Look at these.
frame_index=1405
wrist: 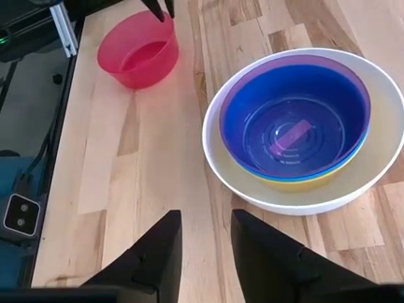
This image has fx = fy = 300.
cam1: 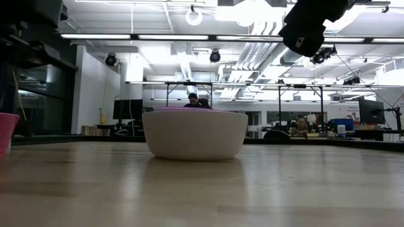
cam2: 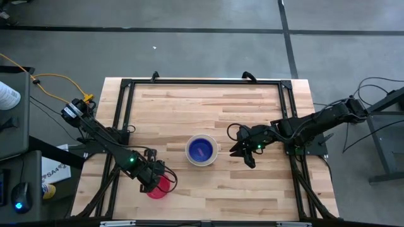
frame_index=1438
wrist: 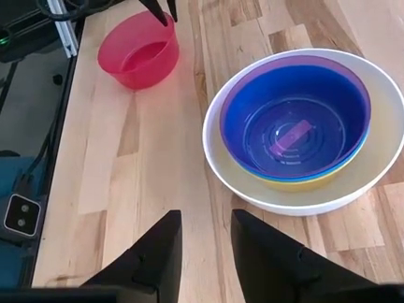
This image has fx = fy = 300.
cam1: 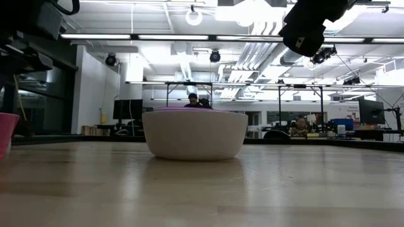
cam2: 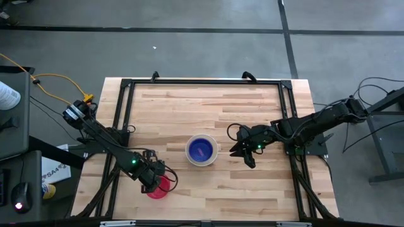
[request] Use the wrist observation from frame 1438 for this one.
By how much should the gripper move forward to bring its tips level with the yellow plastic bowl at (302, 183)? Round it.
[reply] Roughly 4 in
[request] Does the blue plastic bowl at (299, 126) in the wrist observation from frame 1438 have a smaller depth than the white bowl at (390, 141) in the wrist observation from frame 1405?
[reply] Nope
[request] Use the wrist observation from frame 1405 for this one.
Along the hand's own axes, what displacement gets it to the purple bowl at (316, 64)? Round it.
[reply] Right by 4 in; up by 2 in; forward by 7 in
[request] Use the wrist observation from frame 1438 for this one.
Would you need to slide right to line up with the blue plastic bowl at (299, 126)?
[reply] Yep
